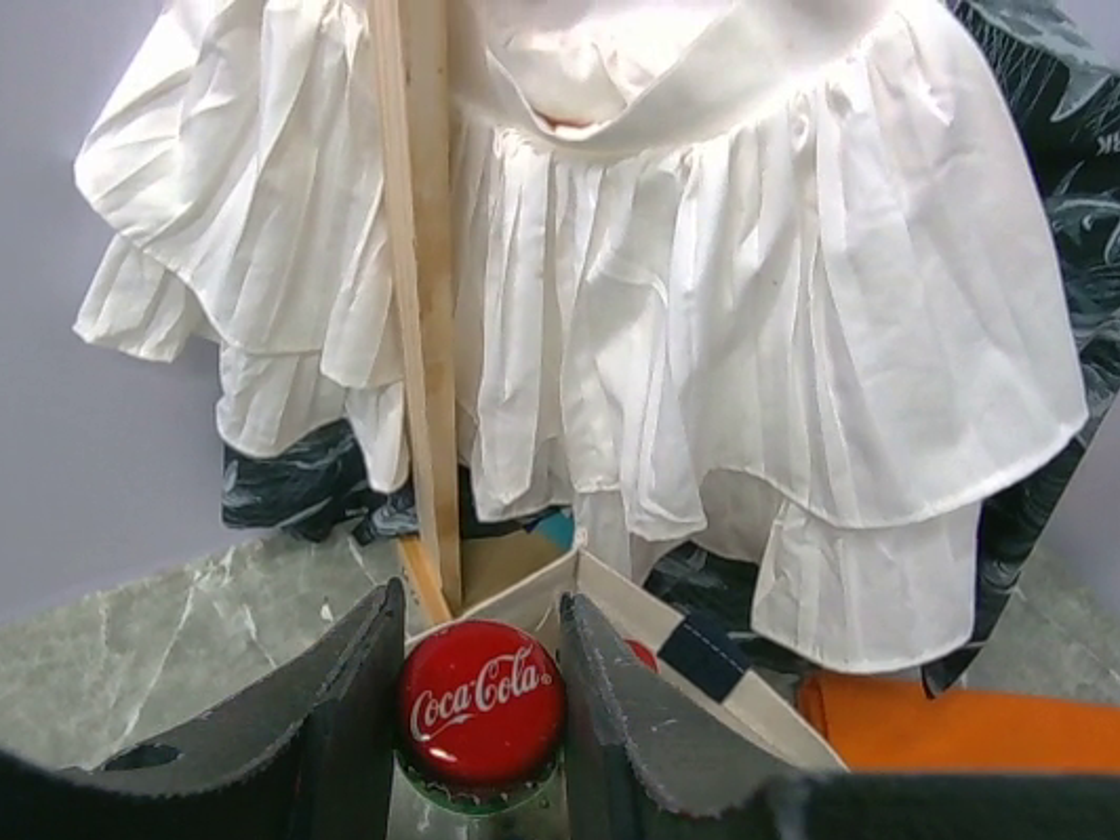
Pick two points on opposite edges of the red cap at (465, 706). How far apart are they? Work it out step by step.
True size ≈ 1.8 cm
Edge pixels: (401, 706), (563, 706)
Size in pixels = 563 - 401 = 162 px
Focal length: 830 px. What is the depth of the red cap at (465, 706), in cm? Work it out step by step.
Distance from the camera = focal length × true size / size in pixels = 830 × 1.8 / 162 = 9.2 cm
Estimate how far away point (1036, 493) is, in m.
0.427
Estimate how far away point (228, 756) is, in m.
0.071
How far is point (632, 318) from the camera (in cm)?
36.7
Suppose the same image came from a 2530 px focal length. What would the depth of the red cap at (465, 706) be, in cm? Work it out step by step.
Distance from the camera = focal length × true size / size in pixels = 2530 × 1.8 / 162 = 28.1 cm
